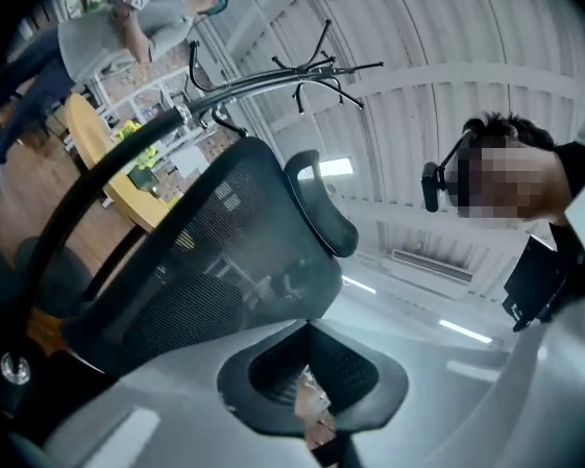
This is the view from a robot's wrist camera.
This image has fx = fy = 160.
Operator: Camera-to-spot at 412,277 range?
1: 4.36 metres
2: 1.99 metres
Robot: 2
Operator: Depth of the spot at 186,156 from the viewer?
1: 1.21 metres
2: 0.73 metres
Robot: 2
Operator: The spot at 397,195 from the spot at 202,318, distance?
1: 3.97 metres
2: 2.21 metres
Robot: 2
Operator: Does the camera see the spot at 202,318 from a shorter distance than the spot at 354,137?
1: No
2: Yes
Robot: 2
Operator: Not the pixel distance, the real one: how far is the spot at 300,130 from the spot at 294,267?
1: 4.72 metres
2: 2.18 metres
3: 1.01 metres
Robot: 2
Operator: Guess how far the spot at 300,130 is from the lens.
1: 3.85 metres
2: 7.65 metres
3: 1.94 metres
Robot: 3
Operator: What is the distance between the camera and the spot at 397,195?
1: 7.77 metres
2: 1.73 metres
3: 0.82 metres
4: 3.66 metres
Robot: 2
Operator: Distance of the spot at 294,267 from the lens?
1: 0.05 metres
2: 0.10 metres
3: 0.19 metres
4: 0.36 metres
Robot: 4
